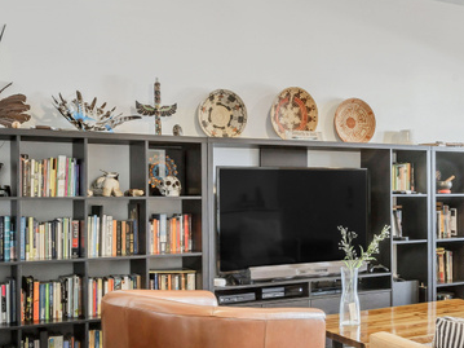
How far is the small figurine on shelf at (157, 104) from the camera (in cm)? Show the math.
Edges: (135, 102), (162, 133)
True size ≈ 26.1 cm
Size in pixels = √((162 - 135)² + (133 - 102)²) = 41 px
Focal length ≈ 640 px
Depth = focal length × true size / size in pixels = 640 × 26.1 / 41 = 407.4 cm
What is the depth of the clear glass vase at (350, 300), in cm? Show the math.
Edges: (350, 265), (350, 326)
True size ≈ 30.0 cm
Size in pixels = 326 - 265 = 61 px
Depth = focal length × true size / size in pixels = 640 × 30.0 / 61 = 314.8 cm
